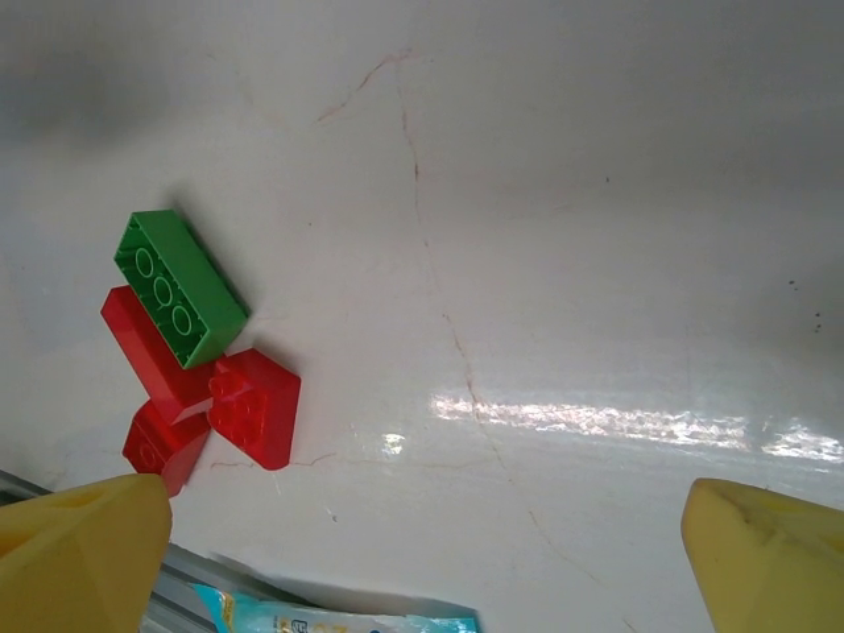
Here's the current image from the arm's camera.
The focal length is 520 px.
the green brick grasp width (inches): 1.4
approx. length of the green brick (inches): 2.7
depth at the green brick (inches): 8.6
